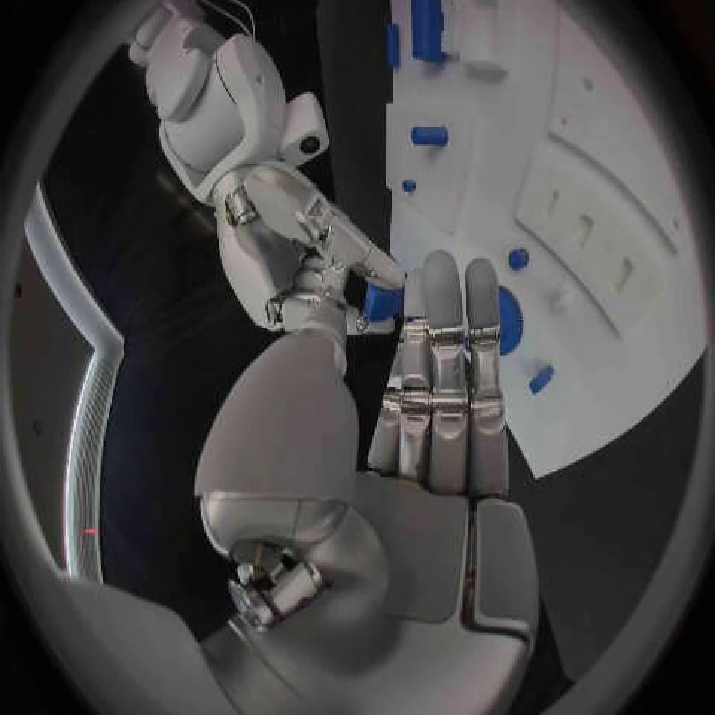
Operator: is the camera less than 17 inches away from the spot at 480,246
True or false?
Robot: True.
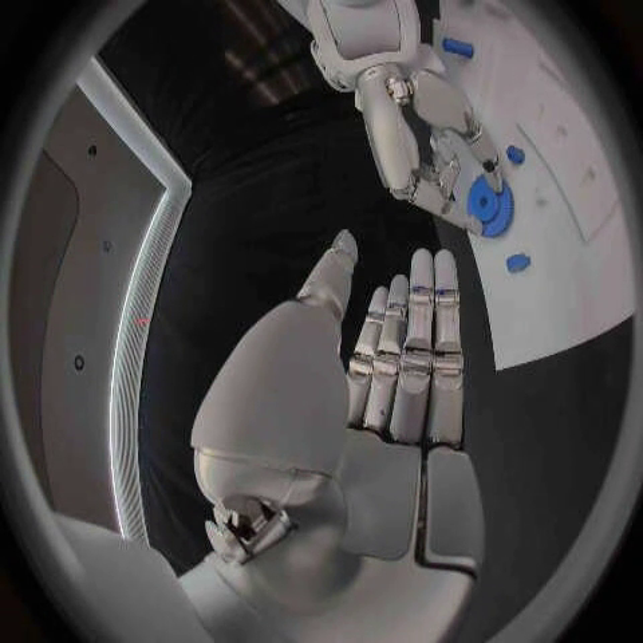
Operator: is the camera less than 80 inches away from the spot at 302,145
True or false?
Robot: True.
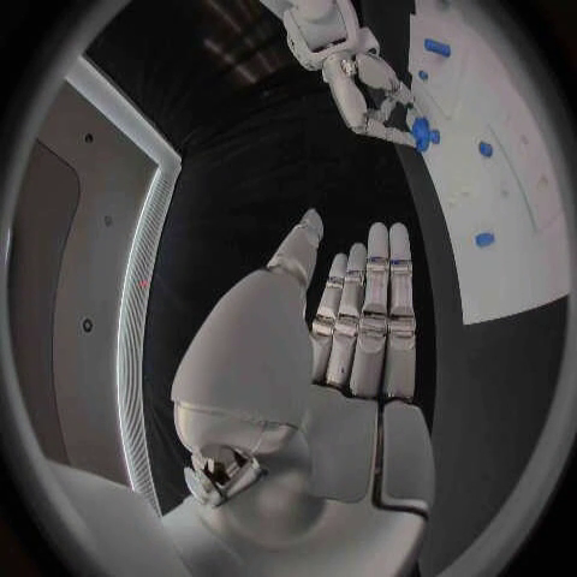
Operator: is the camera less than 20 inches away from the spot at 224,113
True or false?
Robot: False.
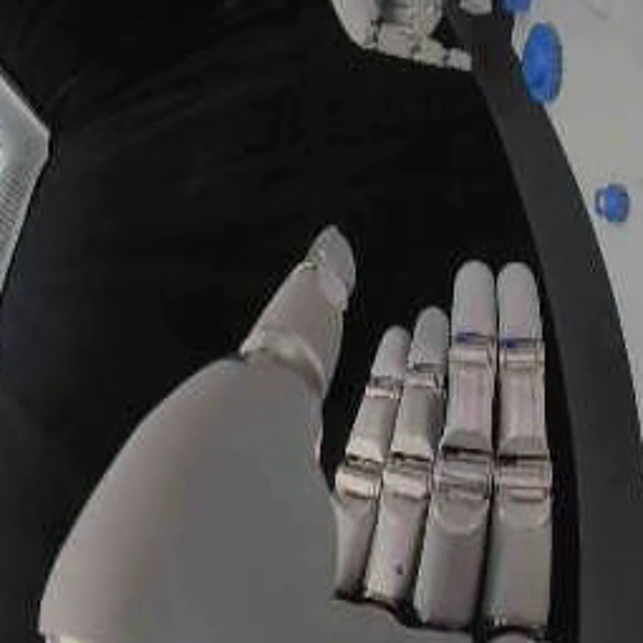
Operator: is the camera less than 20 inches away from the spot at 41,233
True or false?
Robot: False.
